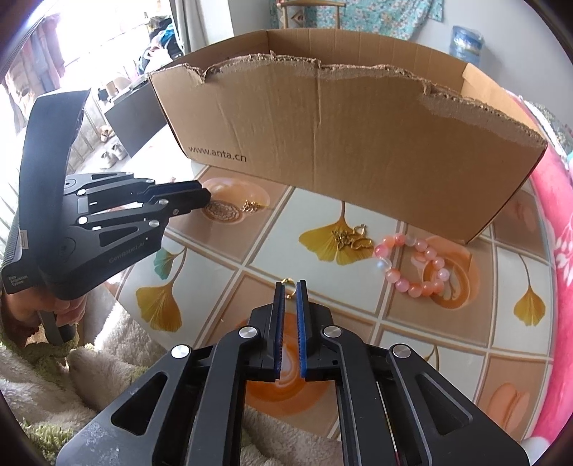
**Question:** Is it the butterfly charm seen at (353, 240) or the box seen at (340, 143) that's farther from the camera? Format: JSON
**Answer:** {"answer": "butterfly charm"}

**Question:** Is it the spot at (322, 105) or the spot at (264, 242) that's farther from the camera? Format: JSON
**Answer:** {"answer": "spot at (264, 242)"}

**Question:** Is it the spot at (322, 157) or the spot at (153, 233) that's farther from the camera? Format: JSON
**Answer:** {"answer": "spot at (322, 157)"}

**Question:** Is it the spot at (253, 350) or the spot at (290, 142) that's farther from the camera? Format: JSON
**Answer:** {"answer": "spot at (290, 142)"}

**Question:** How far into the scene is the spot at (169, 246), counting from the camera (inches)? Format: JSON
**Answer:** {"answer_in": 6.5}

